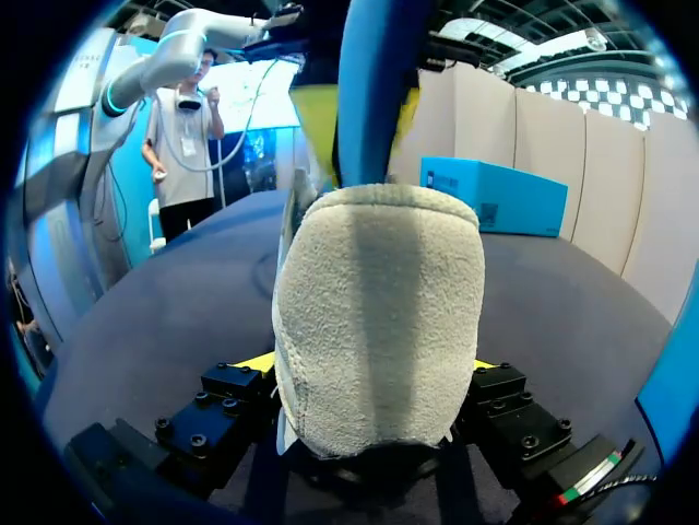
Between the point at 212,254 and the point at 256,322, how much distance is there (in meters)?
0.212

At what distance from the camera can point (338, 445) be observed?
5.1cm

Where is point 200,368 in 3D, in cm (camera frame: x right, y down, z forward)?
(-12.4, 7.4, 12.9)

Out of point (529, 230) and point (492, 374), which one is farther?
point (529, 230)

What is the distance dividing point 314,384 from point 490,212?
0.459m

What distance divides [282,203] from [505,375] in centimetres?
67.5

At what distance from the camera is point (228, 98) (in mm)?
1186

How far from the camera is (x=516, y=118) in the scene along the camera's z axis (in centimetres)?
152.9

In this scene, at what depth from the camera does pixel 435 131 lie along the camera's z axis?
5.134 feet

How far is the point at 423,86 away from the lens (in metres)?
1.404

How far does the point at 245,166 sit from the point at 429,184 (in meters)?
1.867

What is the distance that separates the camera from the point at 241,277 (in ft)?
0.823

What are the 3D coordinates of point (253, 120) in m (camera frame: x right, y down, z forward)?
(-0.878, -1.176, 1.395)

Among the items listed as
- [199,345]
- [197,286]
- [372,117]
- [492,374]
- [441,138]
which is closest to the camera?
[372,117]

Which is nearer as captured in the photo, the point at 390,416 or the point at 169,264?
the point at 390,416

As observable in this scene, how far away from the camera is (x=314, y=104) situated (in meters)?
0.063

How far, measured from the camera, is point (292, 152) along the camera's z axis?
179.4 centimetres

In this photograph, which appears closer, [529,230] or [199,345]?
[199,345]

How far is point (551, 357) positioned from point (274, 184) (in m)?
2.262

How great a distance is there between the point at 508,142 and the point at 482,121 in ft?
1.318

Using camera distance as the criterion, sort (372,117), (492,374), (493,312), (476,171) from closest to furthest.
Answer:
(372,117) < (492,374) < (493,312) < (476,171)

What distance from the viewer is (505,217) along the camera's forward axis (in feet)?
1.331

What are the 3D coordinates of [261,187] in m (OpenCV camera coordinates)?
(-0.985, -0.779, 1.948)
